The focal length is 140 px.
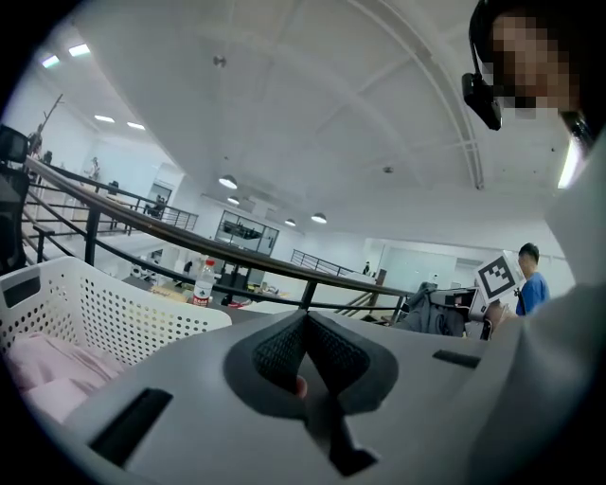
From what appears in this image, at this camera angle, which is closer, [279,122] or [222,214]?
[279,122]

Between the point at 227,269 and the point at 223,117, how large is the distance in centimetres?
708.6

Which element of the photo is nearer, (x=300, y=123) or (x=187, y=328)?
(x=187, y=328)

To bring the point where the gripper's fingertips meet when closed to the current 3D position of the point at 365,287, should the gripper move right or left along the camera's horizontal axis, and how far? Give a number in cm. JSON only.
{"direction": "right", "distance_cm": 51.8}

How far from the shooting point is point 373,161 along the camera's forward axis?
9.656 ft

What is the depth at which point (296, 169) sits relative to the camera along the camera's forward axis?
4087 mm

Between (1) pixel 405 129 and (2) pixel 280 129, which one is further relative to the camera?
(2) pixel 280 129

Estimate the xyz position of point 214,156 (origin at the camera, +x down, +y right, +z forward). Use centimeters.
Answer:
(-289.7, -309.1, 404.5)

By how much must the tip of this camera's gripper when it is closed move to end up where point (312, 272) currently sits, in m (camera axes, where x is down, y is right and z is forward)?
(0.150, 0.046, 0.803)

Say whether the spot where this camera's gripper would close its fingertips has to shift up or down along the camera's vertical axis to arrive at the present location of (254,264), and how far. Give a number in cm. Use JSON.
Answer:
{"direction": "down", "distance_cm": 7.4}

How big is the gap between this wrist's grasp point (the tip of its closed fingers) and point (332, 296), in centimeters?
306.8

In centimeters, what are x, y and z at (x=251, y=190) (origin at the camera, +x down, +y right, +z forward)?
(-226.3, -239.5, 606.7)

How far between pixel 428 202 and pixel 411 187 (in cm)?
59.6

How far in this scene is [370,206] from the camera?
4335 millimetres

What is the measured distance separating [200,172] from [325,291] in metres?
5.589

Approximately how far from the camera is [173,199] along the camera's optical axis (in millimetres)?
3771

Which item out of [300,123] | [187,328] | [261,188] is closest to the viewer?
[187,328]

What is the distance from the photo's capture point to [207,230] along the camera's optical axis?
6.095m

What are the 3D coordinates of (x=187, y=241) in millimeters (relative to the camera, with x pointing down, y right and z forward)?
(1, -562, 583)

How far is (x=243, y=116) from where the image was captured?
2523 millimetres

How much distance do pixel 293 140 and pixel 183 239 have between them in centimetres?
351.6

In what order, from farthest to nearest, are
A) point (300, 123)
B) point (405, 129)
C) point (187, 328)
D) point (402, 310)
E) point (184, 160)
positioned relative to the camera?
point (184, 160) > point (300, 123) > point (405, 129) > point (402, 310) > point (187, 328)

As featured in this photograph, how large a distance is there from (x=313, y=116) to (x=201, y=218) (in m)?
6.417

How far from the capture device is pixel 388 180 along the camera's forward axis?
330.2 cm

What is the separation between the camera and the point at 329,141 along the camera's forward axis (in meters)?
2.848

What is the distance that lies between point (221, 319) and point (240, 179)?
20.312 feet

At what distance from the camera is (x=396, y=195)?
3.675 meters
